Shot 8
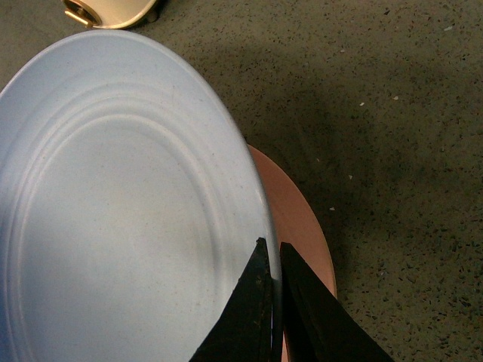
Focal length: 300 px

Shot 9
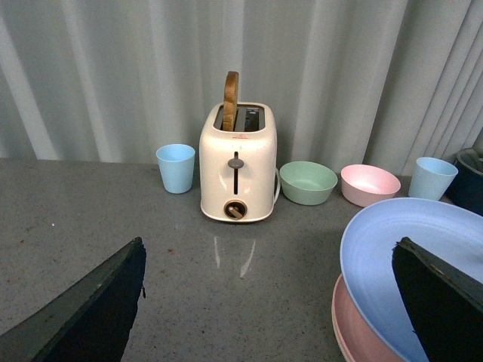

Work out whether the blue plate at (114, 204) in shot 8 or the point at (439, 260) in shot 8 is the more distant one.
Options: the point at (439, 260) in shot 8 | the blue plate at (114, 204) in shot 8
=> the point at (439, 260) in shot 8
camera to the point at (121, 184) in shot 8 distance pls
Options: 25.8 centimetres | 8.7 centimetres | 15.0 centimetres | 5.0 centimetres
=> 15.0 centimetres
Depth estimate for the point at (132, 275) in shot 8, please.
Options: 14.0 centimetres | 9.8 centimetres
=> 14.0 centimetres
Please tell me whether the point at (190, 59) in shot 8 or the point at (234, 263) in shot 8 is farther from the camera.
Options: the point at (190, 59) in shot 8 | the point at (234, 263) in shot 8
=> the point at (190, 59) in shot 8
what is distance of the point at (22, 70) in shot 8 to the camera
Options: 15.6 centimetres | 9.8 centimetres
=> 15.6 centimetres
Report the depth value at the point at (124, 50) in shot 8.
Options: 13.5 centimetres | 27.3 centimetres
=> 13.5 centimetres
